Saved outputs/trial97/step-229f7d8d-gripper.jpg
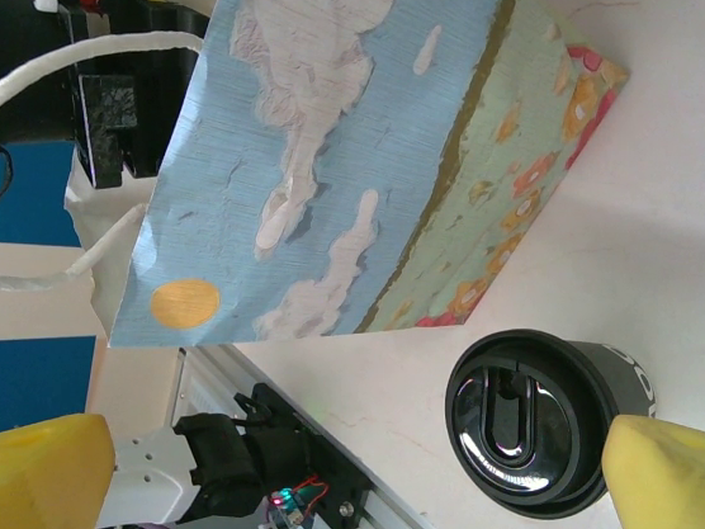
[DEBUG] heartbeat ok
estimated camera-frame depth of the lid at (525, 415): 0.23 metres
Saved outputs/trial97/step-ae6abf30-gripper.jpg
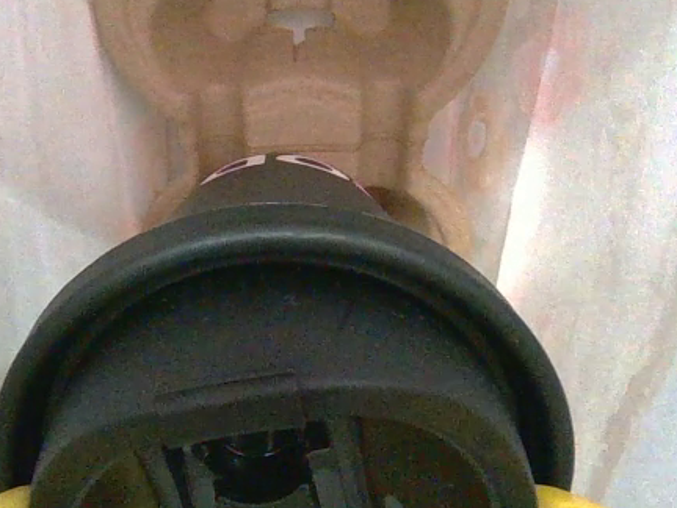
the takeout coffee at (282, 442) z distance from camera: 0.08 metres
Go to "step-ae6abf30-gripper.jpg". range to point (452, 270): 0.08 metres
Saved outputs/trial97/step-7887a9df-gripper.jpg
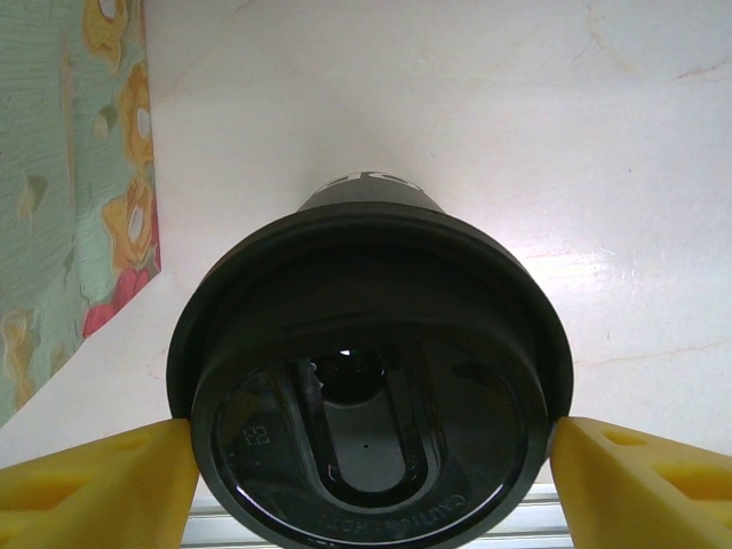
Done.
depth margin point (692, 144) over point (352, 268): 0.10 metres
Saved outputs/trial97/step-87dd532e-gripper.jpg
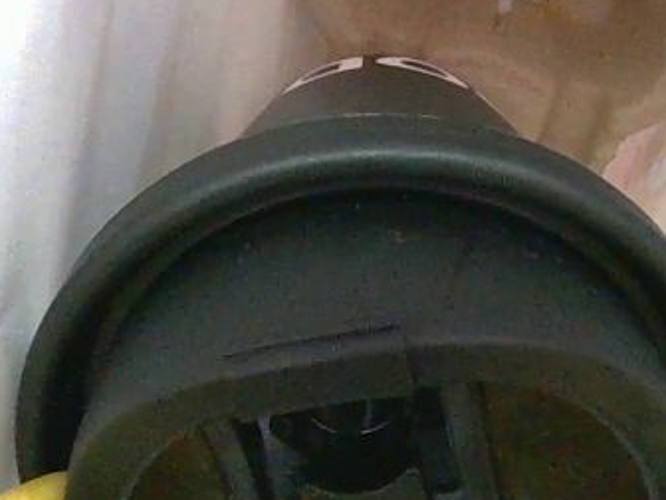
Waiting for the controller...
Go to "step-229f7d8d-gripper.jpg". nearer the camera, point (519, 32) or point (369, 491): Point (519, 32)
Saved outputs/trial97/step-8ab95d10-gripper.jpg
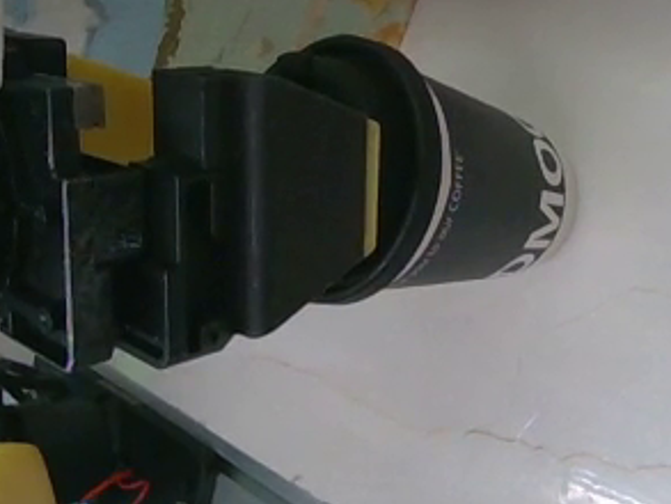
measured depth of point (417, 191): 0.27 metres
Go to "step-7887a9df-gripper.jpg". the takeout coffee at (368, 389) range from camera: 0.08 metres
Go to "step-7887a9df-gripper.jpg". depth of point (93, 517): 0.06 metres
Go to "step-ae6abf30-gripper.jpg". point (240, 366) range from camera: 0.07 metres
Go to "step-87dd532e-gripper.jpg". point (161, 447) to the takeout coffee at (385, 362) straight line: 0.02 metres
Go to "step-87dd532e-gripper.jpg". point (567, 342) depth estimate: 0.07 metres
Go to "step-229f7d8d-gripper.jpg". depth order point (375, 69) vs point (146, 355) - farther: Point (146, 355)
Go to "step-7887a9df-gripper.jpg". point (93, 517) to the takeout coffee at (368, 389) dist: 0.04 metres
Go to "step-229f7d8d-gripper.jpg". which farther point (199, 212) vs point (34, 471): Point (199, 212)
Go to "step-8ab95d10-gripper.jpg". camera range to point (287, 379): 0.48 metres
